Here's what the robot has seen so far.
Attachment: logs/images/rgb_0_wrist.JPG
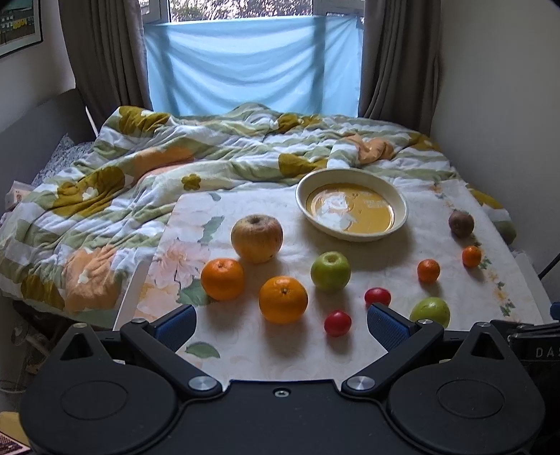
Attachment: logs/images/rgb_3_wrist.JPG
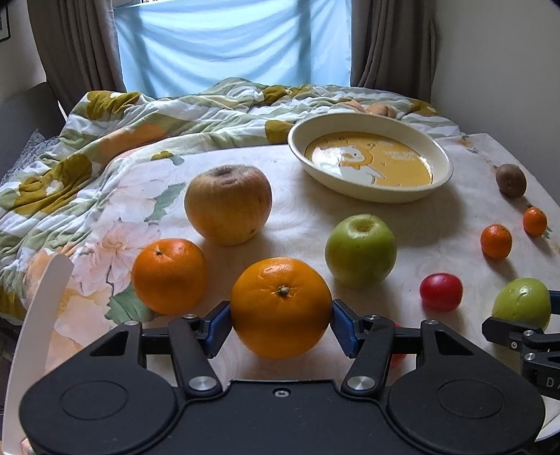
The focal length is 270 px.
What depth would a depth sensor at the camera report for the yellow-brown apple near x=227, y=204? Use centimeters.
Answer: 19.2 centimetres.
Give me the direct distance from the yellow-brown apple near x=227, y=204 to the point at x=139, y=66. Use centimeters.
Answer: 156.6 centimetres.
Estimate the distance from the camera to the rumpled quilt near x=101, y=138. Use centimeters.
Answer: 72.9 centimetres.
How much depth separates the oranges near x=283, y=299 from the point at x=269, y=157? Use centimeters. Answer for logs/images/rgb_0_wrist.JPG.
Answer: 61.3 centimetres.
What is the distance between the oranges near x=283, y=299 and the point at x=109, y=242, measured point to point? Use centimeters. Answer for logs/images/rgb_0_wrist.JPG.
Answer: 66.5 centimetres.
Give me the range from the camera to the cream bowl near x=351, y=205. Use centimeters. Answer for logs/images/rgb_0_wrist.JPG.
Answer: 47.8 centimetres.
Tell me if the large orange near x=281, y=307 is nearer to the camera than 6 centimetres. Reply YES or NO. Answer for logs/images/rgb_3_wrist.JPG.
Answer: NO.
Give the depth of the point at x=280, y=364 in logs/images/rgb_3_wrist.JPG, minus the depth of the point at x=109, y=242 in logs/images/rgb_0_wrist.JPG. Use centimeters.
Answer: -54.2 centimetres.
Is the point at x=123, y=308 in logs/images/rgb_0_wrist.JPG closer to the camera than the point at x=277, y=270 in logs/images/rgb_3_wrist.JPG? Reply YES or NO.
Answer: NO.
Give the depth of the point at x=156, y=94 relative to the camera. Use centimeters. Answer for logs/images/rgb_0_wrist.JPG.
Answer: 141.8 centimetres.
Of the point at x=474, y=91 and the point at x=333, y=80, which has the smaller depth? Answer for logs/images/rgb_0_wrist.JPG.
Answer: The point at x=474, y=91.
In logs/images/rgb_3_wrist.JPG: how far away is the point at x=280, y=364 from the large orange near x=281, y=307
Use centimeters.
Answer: 5.6 centimetres.
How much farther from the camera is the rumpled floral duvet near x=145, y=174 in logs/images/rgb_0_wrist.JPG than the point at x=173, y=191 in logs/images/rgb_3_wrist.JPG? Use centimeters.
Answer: 61.5 centimetres.
